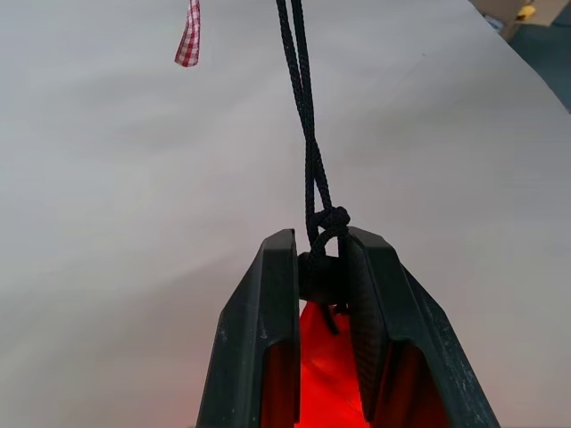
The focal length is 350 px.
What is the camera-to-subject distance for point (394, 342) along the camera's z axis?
0.061 metres

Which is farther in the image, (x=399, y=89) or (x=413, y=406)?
(x=399, y=89)

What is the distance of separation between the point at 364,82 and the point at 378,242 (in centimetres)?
14.5

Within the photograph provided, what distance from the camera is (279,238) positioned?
0.088m

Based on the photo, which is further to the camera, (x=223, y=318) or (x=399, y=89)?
(x=399, y=89)

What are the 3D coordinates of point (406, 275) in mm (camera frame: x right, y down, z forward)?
(25, 13, 74)

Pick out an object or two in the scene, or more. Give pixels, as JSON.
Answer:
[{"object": "black cord", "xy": [308, 135]}]

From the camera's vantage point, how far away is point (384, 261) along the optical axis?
0.246ft

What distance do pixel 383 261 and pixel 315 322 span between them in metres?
0.031

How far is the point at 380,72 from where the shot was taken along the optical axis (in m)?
0.206

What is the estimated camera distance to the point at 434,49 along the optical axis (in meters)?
0.222

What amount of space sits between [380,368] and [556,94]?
229 mm

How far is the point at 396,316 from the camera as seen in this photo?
2.53 inches

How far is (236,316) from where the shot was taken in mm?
67

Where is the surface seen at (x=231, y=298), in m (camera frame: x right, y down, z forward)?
(-0.011, 0.017, 0.072)

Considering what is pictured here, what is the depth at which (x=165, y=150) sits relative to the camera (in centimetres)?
17.0

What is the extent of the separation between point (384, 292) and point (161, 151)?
0.447ft
